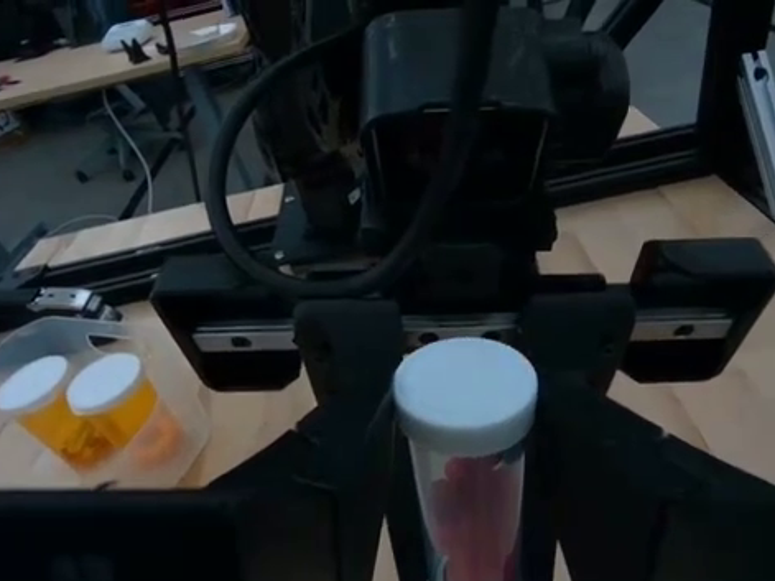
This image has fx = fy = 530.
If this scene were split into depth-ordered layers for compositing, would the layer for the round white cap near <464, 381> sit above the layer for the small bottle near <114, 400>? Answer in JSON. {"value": "yes"}
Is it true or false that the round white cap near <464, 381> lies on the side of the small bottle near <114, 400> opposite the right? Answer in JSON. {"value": "false"}
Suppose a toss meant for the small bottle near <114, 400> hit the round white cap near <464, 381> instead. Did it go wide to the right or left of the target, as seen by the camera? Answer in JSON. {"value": "right"}
